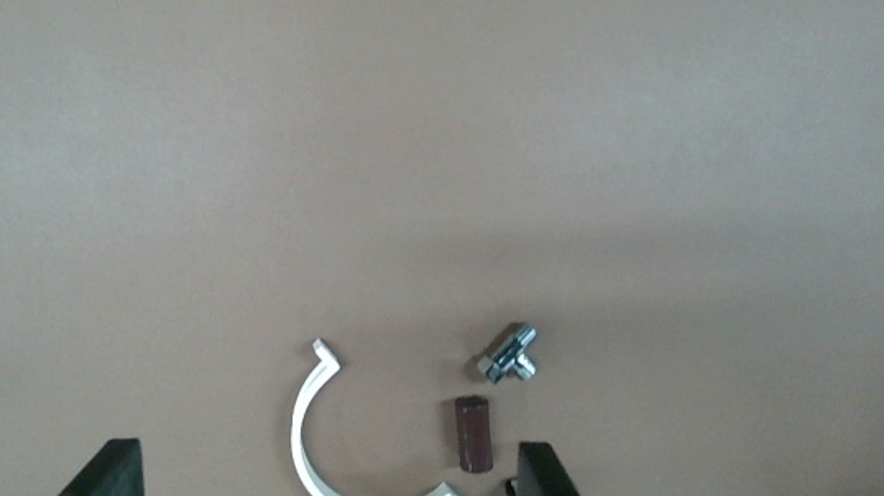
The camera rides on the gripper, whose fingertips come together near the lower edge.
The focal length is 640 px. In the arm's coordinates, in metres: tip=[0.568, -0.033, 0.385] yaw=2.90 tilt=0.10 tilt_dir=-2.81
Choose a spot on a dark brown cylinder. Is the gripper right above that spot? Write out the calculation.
Dark brown cylinder: at (472, 409)
Going straight down, the gripper lands at: (322, 293)
Error right in the picture ≈ 0.127 m
Error up in the picture ≈ -0.102 m
Picture right, in the arm's axes = (cos(yaw), sin(yaw)) = (cos(2.90), sin(2.90)) = (-0.971, 0.239)
Picture up, in the arm's axes = (-sin(yaw), cos(yaw)) = (-0.239, -0.971)
Move = error right × picture right + error up × picture up = 0.127 × (-0.971, 0.239) + (-0.102) × (-0.239, -0.971) = (-0.099, 0.129) m
Target = tip + move = (0.568, -0.033) + (-0.099, 0.129) = (0.469, 0.096) m
Distance to move = √((-0.099)² + 0.129²) = 0.163 m
Lined up (within 0.02 m)? 0.163 ≥ 0.02, so no
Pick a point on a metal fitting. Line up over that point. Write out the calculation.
Metal fitting: at (505, 357)
Going straight down, the gripper lands at: (322, 293)
Error right in the picture ≈ 0.157 m
Error up in the picture ≈ -0.058 m
Picture right, in the arm's axes = (cos(yaw), sin(yaw)) = (cos(2.90), sin(2.90)) = (-0.971, 0.239)
Picture up, in the arm's axes = (-sin(yaw), cos(yaw)) = (-0.239, -0.971)
Move = error right × picture right + error up × picture up = 0.157 × (-0.971, 0.239) + (-0.058) × (-0.239, -0.971) = (-0.139, 0.094) m
Target = tip + move = (0.568, -0.033) + (-0.139, 0.094) = (0.429, 0.061) m
Distance to move = √((-0.139)² + 0.094²) = 0.168 m
Lined up before the move (within 0.02 m)? 0.168 ≥ 0.02, so no
